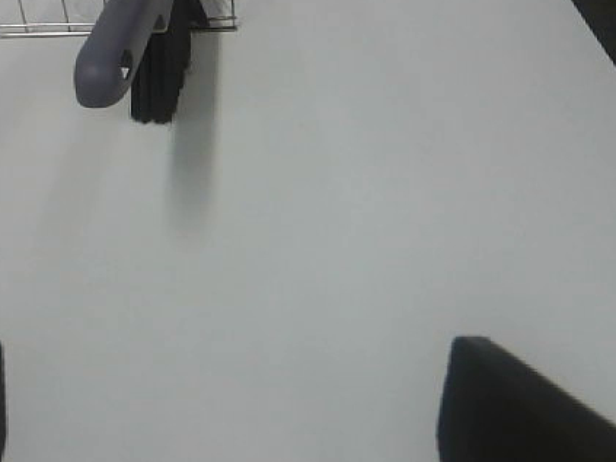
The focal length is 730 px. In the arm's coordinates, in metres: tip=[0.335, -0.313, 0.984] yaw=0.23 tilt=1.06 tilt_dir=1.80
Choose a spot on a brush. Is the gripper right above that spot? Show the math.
Brush: pixel (137, 6)
Going straight down, the gripper lands: below the picture
Offset right in the picture ~ -0.046 m
Offset up in the picture ~ 0.326 m
Picture right, in the arm's axes = (cos(yaw), sin(yaw)) = (cos(0.23), sin(0.23)) = (0.974, 0.228)
Picture up, in the arm's axes = (-sin(yaw), cos(yaw)) = (-0.228, 0.974)
Move = offset right * picture right + offset up * picture up = -0.046 * (0.974, 0.228) + 0.326 * (-0.228, 0.974) = (-0.119, 0.307) m
Target = tip + move = (0.335, -0.313) + (-0.119, 0.307) = (0.216, -0.006) m
Length of the move = sqrt((-0.119)**2 + 0.307**2) = 0.329 m
Lined up (within 0.02 m)? 0.329 >= 0.02, so no
